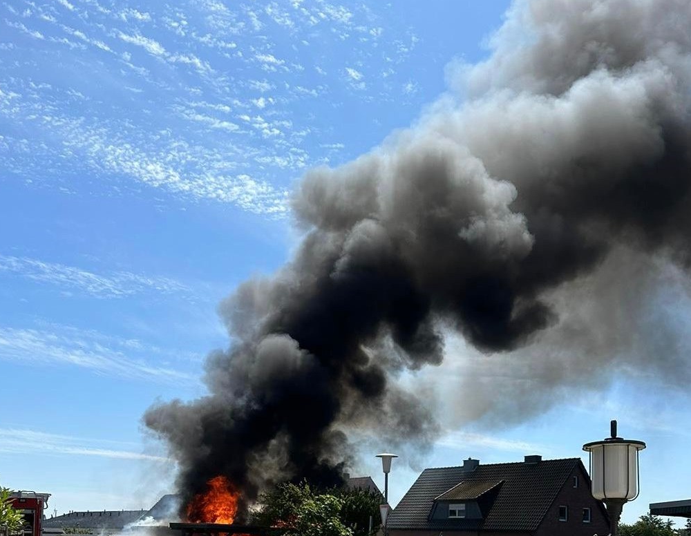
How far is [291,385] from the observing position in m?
43.0

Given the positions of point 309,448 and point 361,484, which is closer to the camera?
point 309,448

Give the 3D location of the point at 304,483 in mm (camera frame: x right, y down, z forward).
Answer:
(-1999, 10501, 42781)

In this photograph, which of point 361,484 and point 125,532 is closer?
point 125,532

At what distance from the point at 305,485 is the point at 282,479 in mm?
2077

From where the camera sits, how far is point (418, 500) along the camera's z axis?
52.1 meters

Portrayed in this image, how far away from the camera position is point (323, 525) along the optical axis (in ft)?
113

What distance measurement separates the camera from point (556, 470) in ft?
153

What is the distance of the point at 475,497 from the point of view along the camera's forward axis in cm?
4760

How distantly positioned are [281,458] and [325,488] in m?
3.02

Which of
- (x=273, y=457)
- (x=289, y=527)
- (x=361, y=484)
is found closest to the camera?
(x=289, y=527)

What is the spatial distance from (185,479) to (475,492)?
16.1 metres

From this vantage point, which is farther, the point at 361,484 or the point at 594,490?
the point at 361,484

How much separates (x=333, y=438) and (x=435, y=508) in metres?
8.53

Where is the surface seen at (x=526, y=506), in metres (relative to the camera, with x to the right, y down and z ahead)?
(9.43, 12.44, 45.54)

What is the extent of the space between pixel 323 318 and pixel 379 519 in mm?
12068

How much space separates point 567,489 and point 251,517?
655 inches

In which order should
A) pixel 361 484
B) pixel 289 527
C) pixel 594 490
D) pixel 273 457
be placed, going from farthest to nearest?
1. pixel 361 484
2. pixel 273 457
3. pixel 289 527
4. pixel 594 490

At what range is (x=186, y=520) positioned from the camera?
138 feet

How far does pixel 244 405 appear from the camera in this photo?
1743 inches

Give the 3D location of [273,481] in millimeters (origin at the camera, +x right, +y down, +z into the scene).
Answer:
(-3573, 10681, 43961)

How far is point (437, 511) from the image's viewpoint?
49.9 m

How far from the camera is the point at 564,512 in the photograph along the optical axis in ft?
150
